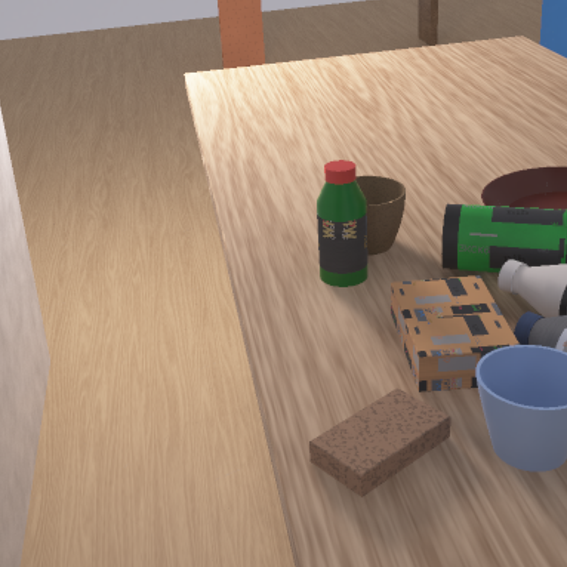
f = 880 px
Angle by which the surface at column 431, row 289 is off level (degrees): 0
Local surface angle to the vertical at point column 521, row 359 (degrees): 10
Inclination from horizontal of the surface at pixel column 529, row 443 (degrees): 77
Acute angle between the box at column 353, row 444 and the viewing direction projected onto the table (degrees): 50
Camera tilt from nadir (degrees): 62
